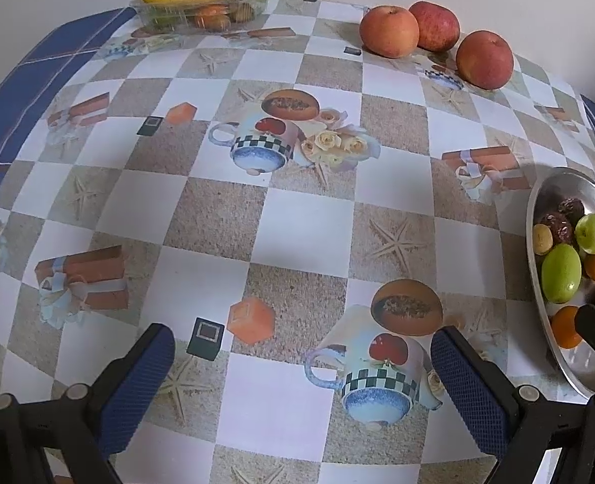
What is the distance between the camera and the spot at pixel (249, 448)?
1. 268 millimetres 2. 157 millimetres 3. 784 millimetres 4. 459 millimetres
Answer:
2
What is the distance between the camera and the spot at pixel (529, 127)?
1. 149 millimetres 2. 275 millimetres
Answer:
2
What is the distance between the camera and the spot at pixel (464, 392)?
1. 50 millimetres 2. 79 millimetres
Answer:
2
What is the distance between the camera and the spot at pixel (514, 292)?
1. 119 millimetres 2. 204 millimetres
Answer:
2
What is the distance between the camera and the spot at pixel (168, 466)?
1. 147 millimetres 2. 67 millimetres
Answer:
1
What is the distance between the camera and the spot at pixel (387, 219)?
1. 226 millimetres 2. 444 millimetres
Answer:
1
